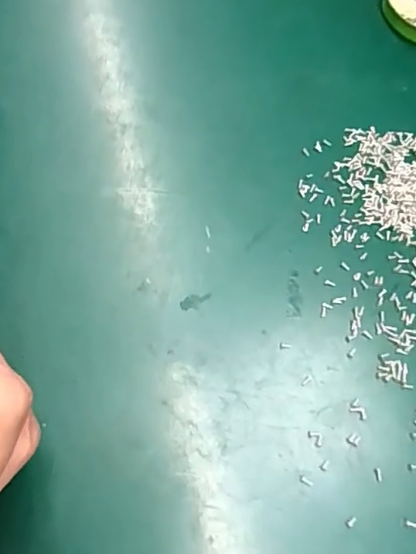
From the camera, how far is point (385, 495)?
19.7cm

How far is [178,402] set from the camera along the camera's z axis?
0.673 feet

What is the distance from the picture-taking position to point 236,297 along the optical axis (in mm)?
225

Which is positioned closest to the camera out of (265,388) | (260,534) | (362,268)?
(260,534)

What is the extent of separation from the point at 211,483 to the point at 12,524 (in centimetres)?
7.4

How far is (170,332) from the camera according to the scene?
215mm

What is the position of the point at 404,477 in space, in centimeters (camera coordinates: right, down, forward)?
(7.3, 7.5, 20.0)

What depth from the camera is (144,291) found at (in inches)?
8.79

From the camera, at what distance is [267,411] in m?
0.206

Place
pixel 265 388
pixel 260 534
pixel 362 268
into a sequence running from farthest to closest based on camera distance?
pixel 362 268 → pixel 265 388 → pixel 260 534

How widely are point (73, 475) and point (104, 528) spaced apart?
2.2cm

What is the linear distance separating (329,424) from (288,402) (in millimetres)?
17

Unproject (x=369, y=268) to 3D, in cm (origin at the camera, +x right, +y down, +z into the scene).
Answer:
(7.1, -0.5, 23.4)

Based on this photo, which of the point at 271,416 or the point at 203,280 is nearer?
the point at 271,416

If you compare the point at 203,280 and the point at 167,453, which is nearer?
the point at 167,453

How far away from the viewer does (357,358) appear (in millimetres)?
217

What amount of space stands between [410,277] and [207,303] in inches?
3.62

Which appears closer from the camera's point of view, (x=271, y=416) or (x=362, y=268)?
(x=271, y=416)

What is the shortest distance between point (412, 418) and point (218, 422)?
7.6cm

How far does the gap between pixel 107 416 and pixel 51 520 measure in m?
0.041

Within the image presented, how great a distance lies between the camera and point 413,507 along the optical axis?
0.643 feet

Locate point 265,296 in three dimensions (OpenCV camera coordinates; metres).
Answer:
(0.024, 0.008, 0.226)

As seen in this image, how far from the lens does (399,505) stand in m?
0.196
